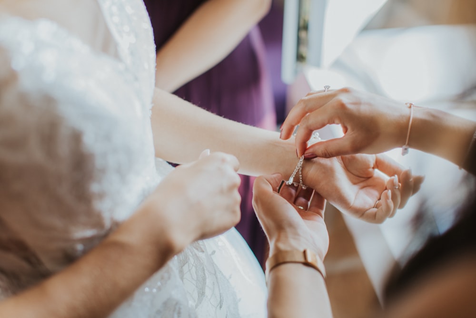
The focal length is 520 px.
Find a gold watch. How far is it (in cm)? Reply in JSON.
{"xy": [295, 258], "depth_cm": 52.5}
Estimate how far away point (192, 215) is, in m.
0.446
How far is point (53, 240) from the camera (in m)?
0.414
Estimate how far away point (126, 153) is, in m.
0.406
